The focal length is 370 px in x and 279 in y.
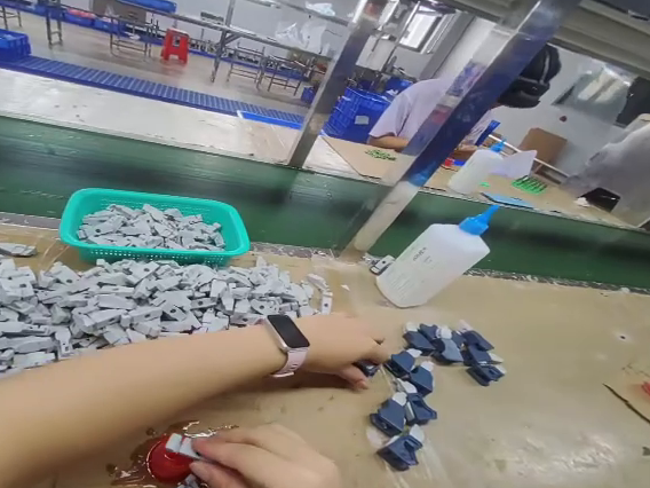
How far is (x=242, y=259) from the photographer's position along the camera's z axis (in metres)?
0.494

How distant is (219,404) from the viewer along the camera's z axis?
30.4cm

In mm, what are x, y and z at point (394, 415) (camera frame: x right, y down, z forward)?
(64, 217, 356)

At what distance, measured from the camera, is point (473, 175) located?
1196mm

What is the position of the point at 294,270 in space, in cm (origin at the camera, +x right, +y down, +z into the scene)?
(-4.5, 5.1, 52.1)

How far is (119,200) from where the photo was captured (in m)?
0.458

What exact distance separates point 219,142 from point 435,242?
64.1cm

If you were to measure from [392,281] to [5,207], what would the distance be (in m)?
0.544

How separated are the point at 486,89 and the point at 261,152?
1.959ft

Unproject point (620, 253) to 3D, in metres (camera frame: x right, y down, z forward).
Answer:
(1.256, 0.061, 1.849)

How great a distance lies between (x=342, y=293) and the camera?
523mm

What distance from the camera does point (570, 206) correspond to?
5.252ft

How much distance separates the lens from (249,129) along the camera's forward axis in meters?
1.083

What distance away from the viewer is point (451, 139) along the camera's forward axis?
458 millimetres

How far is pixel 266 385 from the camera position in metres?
0.339

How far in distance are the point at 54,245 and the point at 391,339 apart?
0.439 meters

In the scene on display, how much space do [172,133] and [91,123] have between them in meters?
0.174
